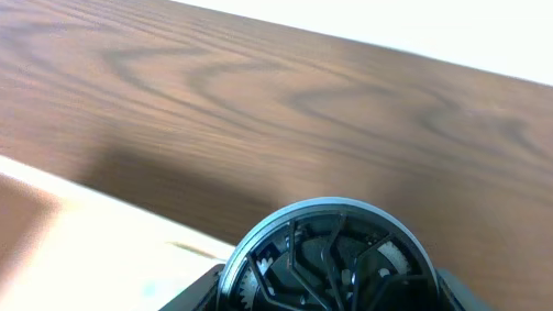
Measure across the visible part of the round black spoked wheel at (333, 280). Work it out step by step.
True size ≈ 4.7 cm
Opposite edges: (220, 280), (435, 280)
Size in the image = 435 − 220 = 215 px
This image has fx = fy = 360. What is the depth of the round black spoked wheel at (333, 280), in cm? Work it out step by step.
Distance = focal length × true size ÷ size in the image = 360 × 4.7 ÷ 215 = 7.9 cm
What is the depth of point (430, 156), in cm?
35.4
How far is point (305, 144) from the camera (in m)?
0.348
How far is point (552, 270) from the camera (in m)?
0.312
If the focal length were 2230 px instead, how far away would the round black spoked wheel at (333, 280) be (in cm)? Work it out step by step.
Distance = focal length × true size ÷ size in the image = 2230 × 4.7 ÷ 215 = 48.7 cm
